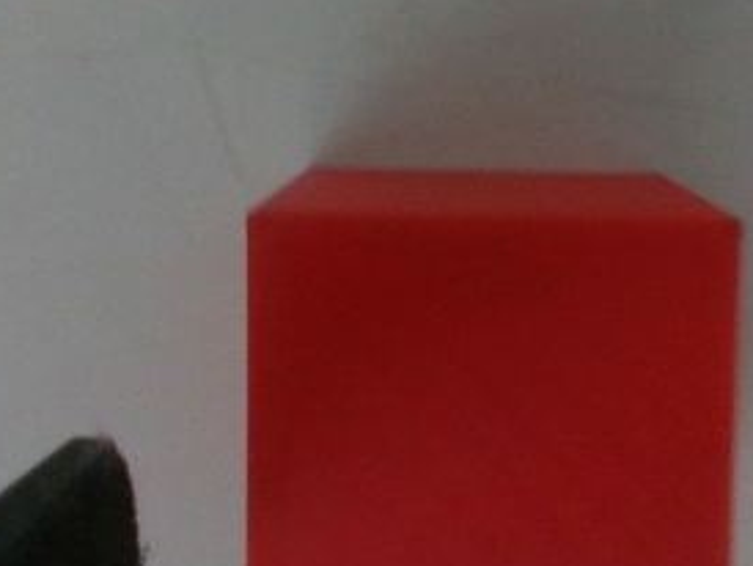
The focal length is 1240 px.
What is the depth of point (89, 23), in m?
0.166
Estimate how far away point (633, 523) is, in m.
0.132
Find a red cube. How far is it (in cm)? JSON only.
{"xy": [493, 311], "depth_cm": 13.1}
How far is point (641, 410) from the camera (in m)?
0.132
